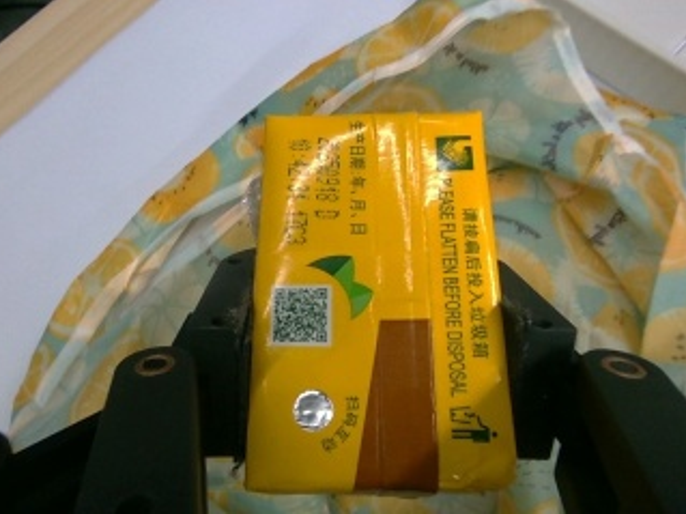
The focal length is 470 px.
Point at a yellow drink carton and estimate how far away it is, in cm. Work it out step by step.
Location: (379, 297)
Endpoints: (375, 114), (381, 488)
Size in pixels = sqrt((381 - 375)^2 + (488 - 114)^2) = 374 px
True size ≈ 6.6 cm
Distance from the camera = focal length * true size / size in pixels = 470 * 6.6 / 374 = 8.3 cm
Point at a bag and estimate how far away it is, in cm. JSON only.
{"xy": [616, 233], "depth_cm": 19.1}
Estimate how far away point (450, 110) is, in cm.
22.3
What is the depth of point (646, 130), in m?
0.207
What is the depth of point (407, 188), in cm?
8.6
